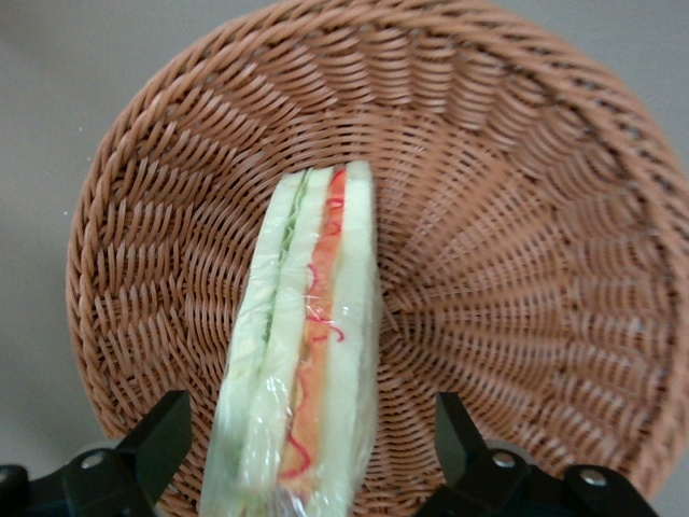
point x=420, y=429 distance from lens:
24 centimetres
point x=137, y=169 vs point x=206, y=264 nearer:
point x=137, y=169
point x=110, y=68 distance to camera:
24 centimetres
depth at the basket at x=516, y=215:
21 centimetres
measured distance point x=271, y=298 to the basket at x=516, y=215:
13 centimetres
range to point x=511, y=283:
21 centimetres
